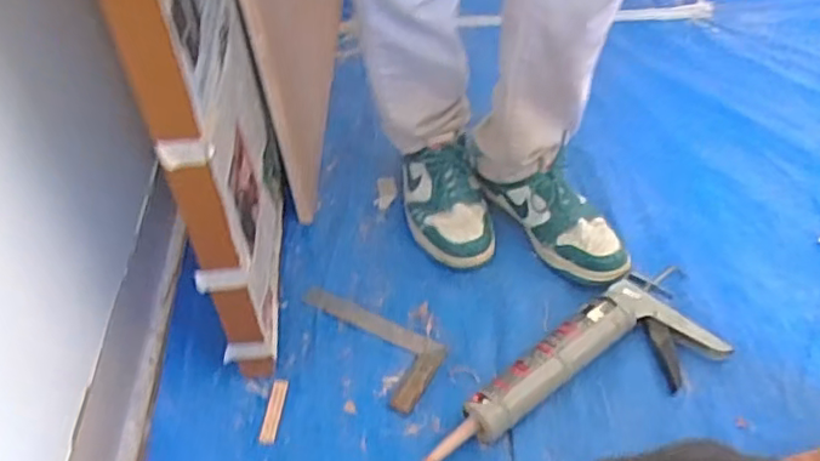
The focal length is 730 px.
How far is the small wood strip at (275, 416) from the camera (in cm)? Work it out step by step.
Opposite edges: (282, 379), (265, 445)
Real size ≈ 7.7 cm
Apparent size = sqrt((282 - 265)^2 + (445 - 379)^2) = 68 px
Distance = focal length * real size / apparent size = 730 * 7.7 / 68 = 82.7 cm
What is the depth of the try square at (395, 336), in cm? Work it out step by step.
Opposite edges: (303, 296), (438, 368)
Real size ≈ 18.5 cm
Apparent size = sqrt((438 - 303)^2 + (368 - 296)^2) = 153 px
Distance = focal length * real size / apparent size = 730 * 18.5 / 153 = 88.3 cm
